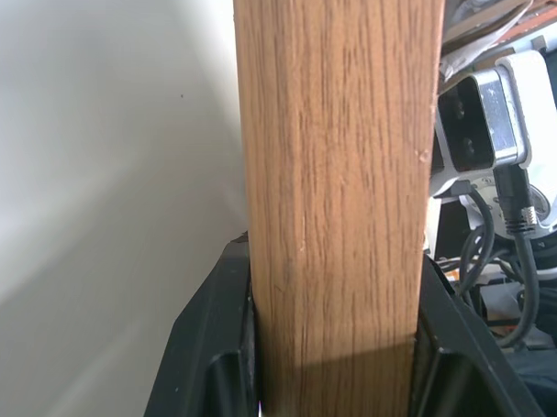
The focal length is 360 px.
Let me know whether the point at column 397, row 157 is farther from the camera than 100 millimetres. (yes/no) no
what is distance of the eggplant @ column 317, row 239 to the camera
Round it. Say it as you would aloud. not found
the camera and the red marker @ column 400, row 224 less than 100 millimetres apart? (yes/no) not in frame
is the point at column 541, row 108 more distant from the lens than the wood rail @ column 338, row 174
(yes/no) yes
